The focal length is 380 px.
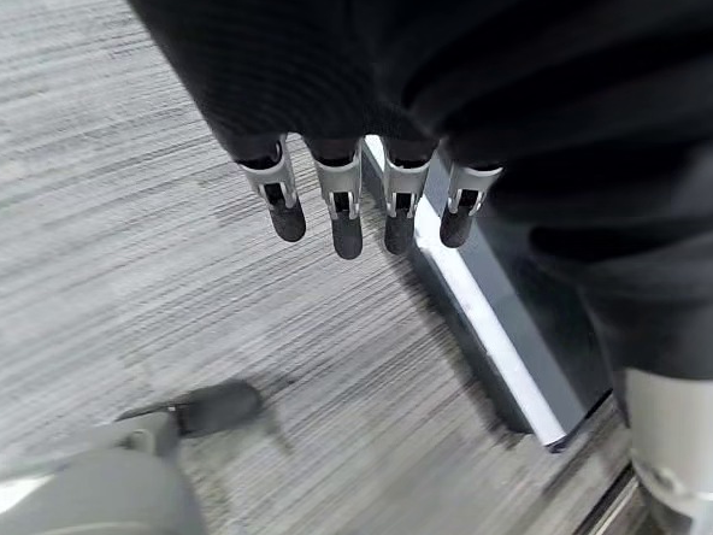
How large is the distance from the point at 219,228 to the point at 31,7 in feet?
1.28

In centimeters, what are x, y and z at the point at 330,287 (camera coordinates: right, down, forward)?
(-4.0, 3.1, 58.0)

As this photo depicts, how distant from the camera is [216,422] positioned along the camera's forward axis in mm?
483

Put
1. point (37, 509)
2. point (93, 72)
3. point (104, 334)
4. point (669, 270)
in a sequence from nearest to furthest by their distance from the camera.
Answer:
1. point (669, 270)
2. point (37, 509)
3. point (104, 334)
4. point (93, 72)

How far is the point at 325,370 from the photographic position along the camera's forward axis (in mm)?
543

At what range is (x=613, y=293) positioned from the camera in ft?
0.22

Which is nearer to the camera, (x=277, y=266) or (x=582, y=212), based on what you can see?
(x=582, y=212)

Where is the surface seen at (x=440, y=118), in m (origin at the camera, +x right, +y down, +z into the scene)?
(0.015, -0.026, 0.068)

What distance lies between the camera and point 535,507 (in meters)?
0.56

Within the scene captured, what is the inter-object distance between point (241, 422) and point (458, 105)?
1.701 feet

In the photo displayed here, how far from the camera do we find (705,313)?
0.201ft

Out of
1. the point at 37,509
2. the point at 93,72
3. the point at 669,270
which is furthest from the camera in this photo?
the point at 93,72

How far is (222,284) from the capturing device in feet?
1.76

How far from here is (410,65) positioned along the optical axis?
0.06 m

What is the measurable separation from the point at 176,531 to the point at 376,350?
0.46m

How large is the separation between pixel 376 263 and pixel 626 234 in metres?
0.55

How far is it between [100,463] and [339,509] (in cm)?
42.4

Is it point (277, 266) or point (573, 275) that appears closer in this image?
point (573, 275)

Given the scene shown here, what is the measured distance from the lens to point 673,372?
0.223 ft

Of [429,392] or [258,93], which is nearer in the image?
[258,93]

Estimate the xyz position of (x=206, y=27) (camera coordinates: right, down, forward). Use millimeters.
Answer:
(-24, -39, 66)

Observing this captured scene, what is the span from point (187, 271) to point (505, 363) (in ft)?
1.45

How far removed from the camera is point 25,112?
522 millimetres
